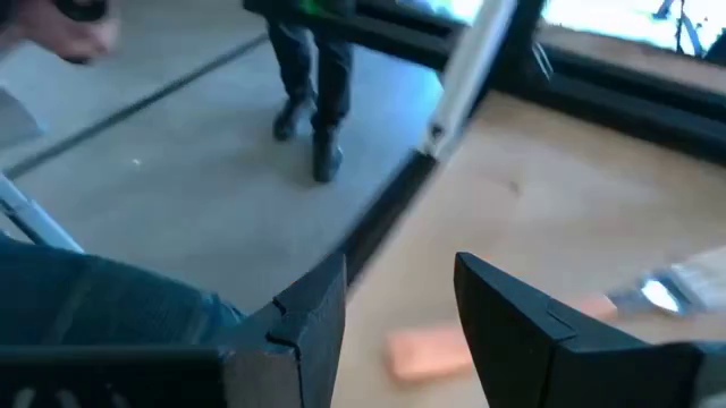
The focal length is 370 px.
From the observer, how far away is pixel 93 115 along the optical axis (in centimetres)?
146.9

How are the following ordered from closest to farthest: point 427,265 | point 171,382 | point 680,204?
point 171,382 → point 427,265 → point 680,204

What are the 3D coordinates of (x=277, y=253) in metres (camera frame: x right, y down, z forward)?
(-0.261, 0.137, 1.063)

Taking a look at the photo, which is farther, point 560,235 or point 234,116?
point 234,116

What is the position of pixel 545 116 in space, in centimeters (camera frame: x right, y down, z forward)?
(14.6, -7.4, 30.3)

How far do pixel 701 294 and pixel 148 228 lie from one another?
1241 mm

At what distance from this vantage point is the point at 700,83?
11.92 inches

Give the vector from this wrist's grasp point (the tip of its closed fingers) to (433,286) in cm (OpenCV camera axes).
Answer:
(2.4, 2.3, 8.3)

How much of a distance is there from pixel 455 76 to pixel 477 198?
0.093 m

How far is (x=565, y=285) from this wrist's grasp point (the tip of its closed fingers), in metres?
0.130

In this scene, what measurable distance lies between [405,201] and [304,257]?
864 mm

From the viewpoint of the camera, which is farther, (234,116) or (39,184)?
(234,116)

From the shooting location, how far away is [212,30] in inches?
79.25

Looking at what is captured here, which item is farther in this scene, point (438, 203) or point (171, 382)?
point (438, 203)

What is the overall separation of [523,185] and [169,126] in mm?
1510

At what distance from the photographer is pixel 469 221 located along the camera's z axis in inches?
8.75

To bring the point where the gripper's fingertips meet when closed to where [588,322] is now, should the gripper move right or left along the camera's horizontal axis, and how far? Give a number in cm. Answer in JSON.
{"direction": "right", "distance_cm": 2.8}

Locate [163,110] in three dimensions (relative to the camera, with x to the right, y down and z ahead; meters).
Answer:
(-0.841, -0.392, 1.508)

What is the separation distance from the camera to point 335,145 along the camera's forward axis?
127.0 centimetres

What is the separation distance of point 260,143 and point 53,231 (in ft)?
3.016

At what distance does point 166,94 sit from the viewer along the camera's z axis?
158.3 centimetres

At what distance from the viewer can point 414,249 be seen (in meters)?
0.207

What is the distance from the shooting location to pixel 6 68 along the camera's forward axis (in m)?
1.667

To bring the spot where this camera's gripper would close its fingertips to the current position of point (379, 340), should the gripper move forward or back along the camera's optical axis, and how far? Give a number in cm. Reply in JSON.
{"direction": "forward", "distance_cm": 6.2}

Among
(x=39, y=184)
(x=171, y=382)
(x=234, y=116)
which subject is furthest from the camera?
(x=234, y=116)

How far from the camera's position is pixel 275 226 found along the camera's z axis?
112.8 centimetres

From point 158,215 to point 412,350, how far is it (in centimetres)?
118.7
